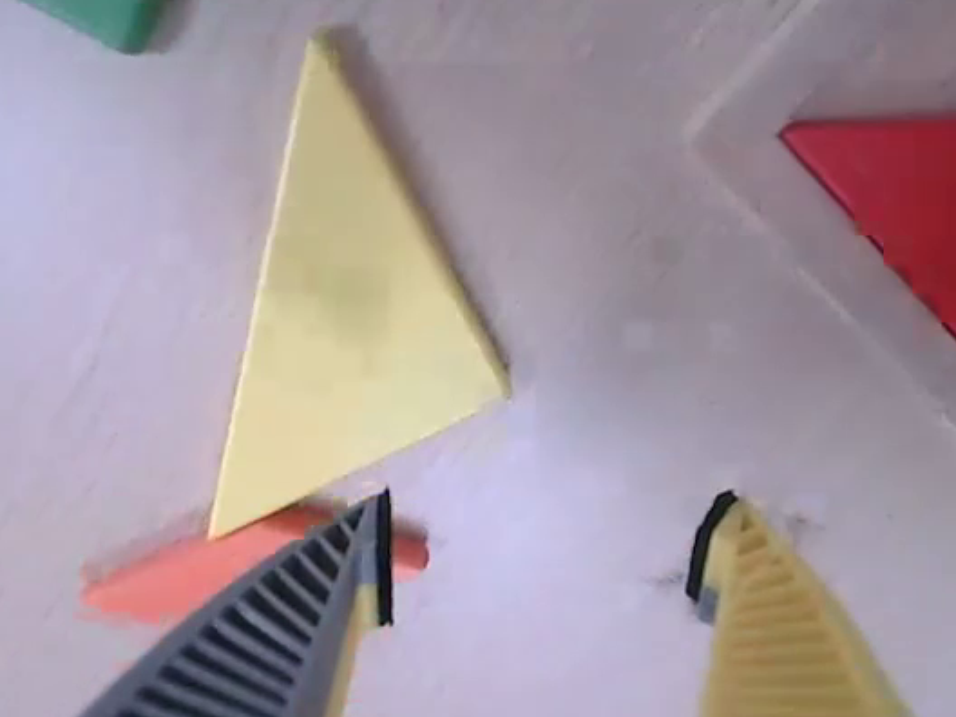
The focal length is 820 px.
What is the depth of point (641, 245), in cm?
13.7
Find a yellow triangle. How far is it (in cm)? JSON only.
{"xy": [370, 353], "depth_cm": 14.6}
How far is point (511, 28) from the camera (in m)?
0.121
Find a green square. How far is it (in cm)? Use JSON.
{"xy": [116, 9], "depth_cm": 12.0}
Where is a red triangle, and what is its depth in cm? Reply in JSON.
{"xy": [933, 187], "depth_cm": 13.3}
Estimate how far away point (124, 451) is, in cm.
15.5
